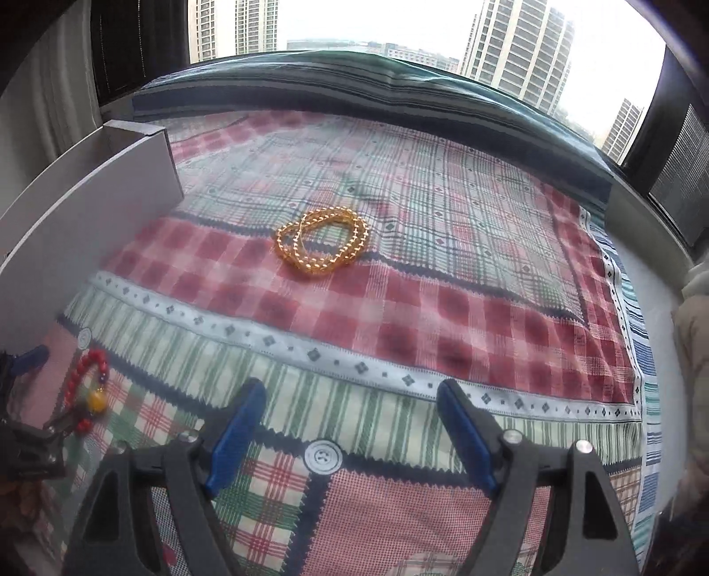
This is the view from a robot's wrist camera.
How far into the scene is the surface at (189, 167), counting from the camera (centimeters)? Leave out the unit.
31.6
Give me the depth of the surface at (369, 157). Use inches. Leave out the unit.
13.5
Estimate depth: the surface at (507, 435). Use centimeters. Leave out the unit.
6.8
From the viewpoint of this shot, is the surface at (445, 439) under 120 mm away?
nope
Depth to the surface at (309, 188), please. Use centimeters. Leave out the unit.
29.2
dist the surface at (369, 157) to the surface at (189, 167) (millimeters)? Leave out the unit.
267
